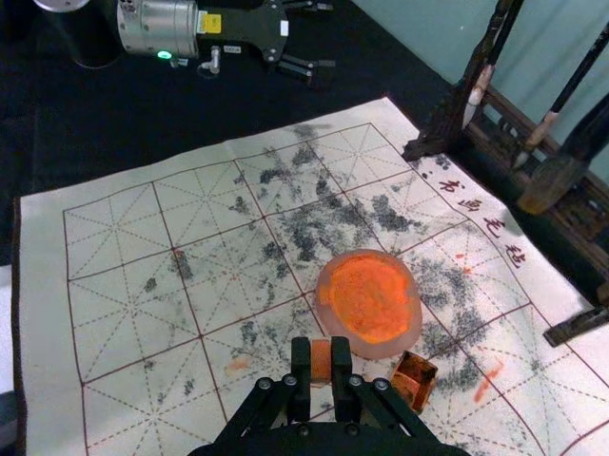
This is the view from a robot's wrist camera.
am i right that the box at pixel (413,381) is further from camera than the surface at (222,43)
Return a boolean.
false

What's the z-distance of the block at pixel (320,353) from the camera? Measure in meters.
Roughly 0.151m from the viewpoint.

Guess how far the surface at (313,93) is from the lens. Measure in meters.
Roughly 0.537m from the viewpoint.

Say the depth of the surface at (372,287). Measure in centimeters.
Estimated at 33.2cm.

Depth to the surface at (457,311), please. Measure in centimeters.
It's about 33.1cm away.

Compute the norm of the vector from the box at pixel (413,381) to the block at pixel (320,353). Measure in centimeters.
Just about 15.5cm.

